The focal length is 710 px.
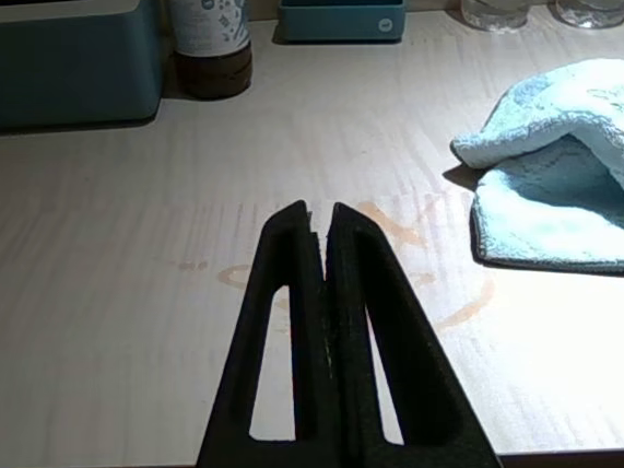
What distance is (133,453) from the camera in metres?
0.316

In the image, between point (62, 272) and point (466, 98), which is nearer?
point (62, 272)

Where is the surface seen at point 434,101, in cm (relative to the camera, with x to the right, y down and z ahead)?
(9.6, -10.5, 57.7)

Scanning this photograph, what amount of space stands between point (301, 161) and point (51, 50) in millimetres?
200

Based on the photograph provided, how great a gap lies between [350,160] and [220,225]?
11.3 centimetres

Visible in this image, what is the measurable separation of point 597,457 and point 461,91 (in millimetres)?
346

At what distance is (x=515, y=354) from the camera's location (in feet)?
1.178

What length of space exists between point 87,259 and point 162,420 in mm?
138

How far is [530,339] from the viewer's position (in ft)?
1.205

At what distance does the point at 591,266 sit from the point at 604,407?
0.100m

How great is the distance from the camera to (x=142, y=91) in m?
0.541

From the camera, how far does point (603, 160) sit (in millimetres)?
415

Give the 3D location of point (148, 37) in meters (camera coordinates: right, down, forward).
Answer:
(-0.123, -0.147, 0.532)

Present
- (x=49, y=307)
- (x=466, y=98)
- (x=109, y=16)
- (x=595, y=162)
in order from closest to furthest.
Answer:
(x=49, y=307)
(x=595, y=162)
(x=109, y=16)
(x=466, y=98)

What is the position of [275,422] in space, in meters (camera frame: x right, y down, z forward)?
(-0.017, 0.087, 0.325)

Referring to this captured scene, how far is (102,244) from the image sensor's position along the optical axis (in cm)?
43.9

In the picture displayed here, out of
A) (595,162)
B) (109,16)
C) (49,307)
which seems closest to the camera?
(49,307)

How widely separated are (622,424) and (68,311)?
0.938 ft

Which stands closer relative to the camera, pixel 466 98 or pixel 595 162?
pixel 595 162

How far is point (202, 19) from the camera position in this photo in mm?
544

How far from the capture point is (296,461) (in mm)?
83

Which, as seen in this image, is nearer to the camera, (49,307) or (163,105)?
(49,307)

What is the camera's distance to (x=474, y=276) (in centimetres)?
40.6
